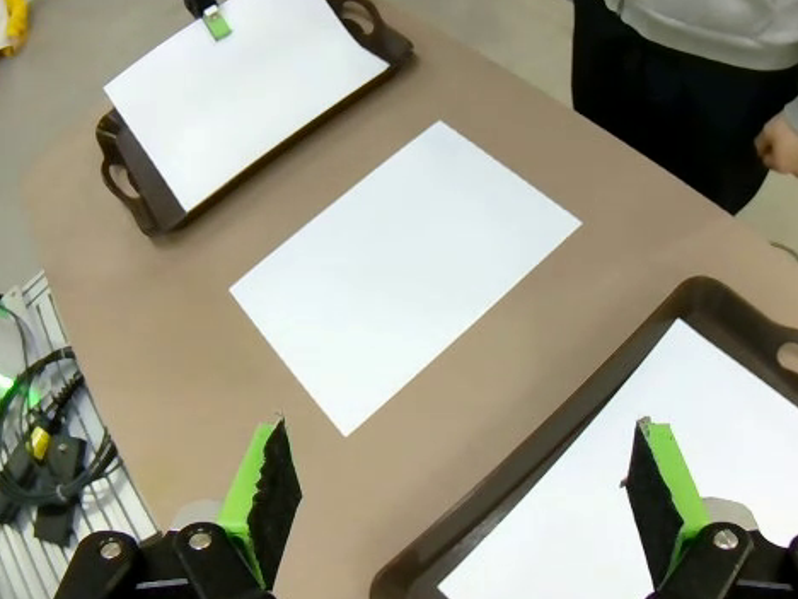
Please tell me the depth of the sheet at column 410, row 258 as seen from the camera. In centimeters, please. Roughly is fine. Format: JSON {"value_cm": 59}
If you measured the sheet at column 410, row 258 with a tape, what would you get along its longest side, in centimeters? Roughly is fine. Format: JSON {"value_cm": 29}
